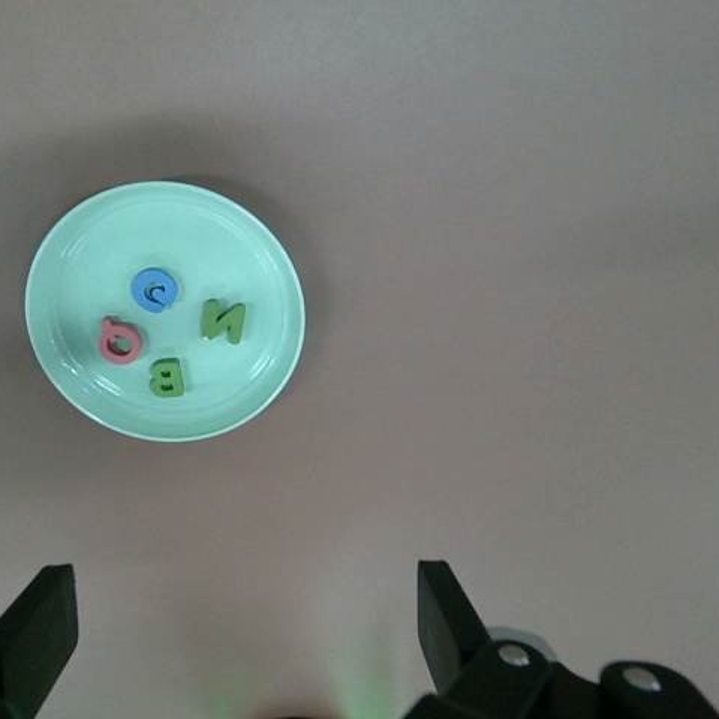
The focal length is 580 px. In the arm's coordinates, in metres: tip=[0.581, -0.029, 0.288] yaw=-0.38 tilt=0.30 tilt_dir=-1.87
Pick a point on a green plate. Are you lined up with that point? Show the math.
Green plate: pixel (244, 247)
Where the gripper would land: (255, 283)
Gap right in the image: about -0.007 m
Gap up in the image: about 0.027 m
Image right, in the arm's axes = (cos(yaw), sin(yaw)) = (cos(-0.38), sin(-0.38)) = (0.929, -0.371)
Image up, in the arm's axes = (-sin(yaw), cos(yaw)) = (0.371, 0.929)
Move = gap right * image right + gap up * image up = -0.007 * (0.929, -0.371) + 0.027 * (0.371, 0.929) = (0.004, 0.028) m
Goal = tip + move = (0.581, -0.029) + (0.004, 0.028) = (0.585, -0.001) m
Distance to move = sqrt(0.004^2 + 0.028^2) = 0.028 m
Lined up (within 0.02 m)? 0.028 >= 0.02, so no
